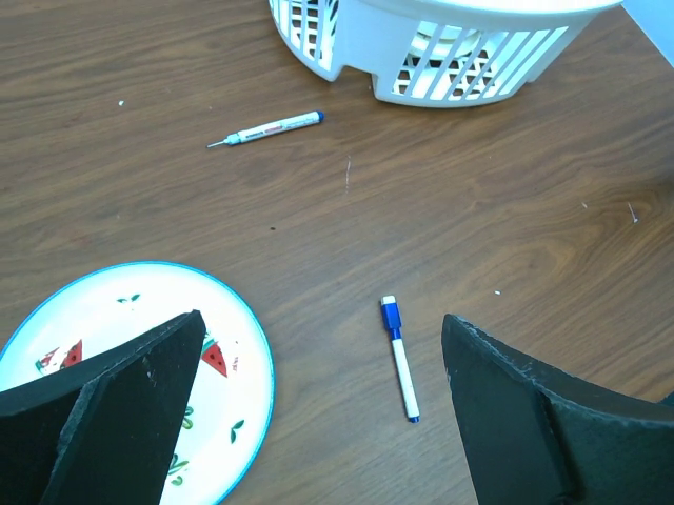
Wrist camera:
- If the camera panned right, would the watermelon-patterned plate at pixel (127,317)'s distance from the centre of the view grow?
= yes
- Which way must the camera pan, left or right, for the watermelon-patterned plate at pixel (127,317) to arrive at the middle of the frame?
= left
